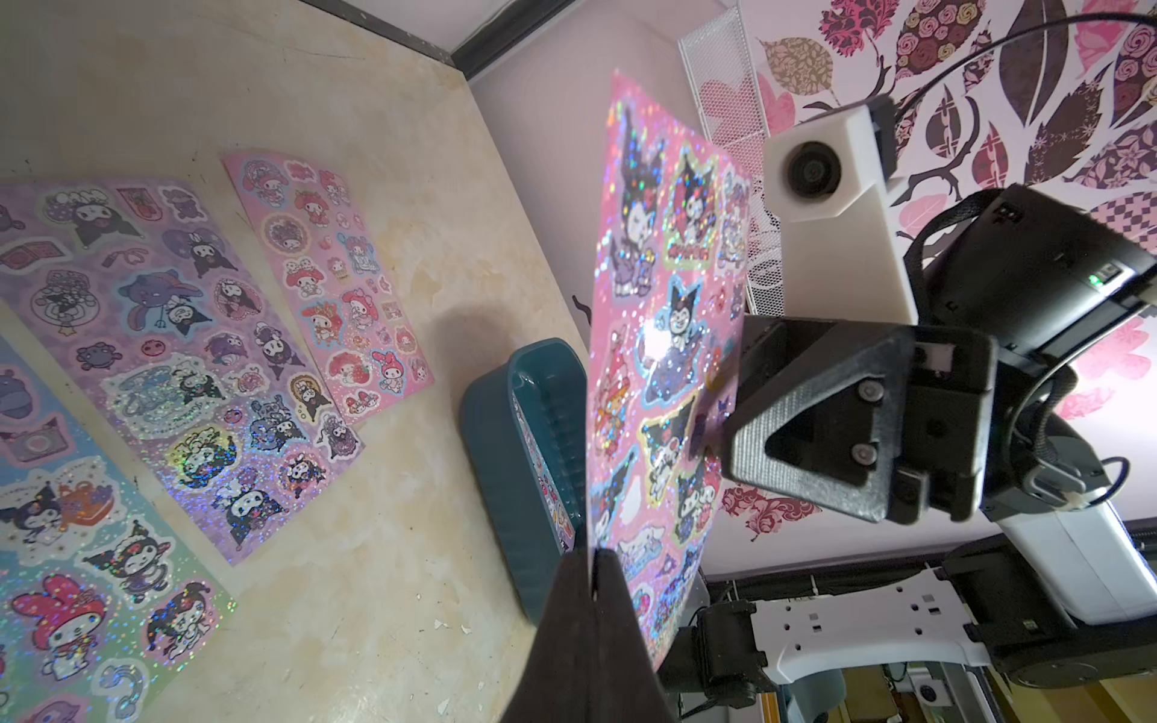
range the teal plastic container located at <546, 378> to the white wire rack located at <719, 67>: 18 inches
